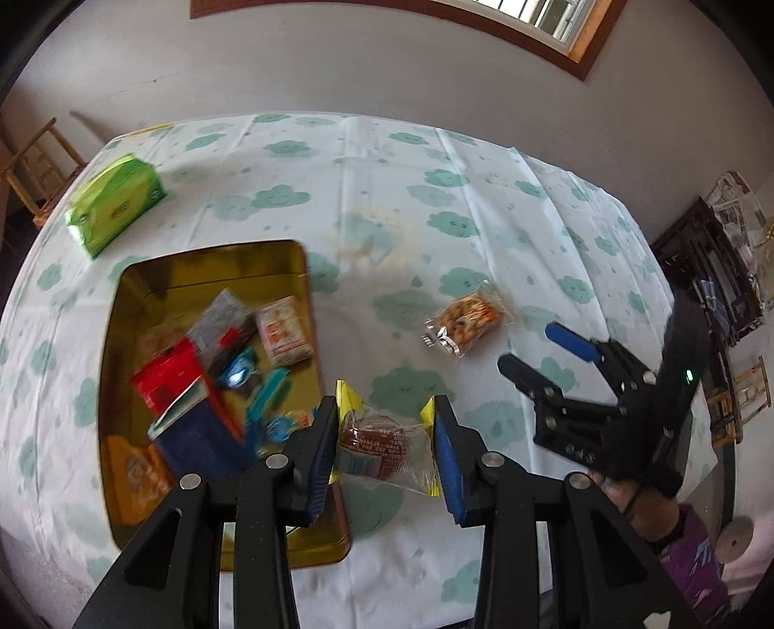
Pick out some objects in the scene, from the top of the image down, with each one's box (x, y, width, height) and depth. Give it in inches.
- gold metal tray: [98, 240, 253, 328]; 9.0 in
- clear bag of nuts: [423, 281, 83, 76]; 10.1 in
- clear plastic bag: [186, 288, 70, 89]; 7.9 in
- clear plastic bag: [137, 316, 49, 48]; 7.6 in
- red packet: [130, 337, 74, 80]; 6.5 in
- teal plastic object: [244, 368, 45, 85]; 7.5 in

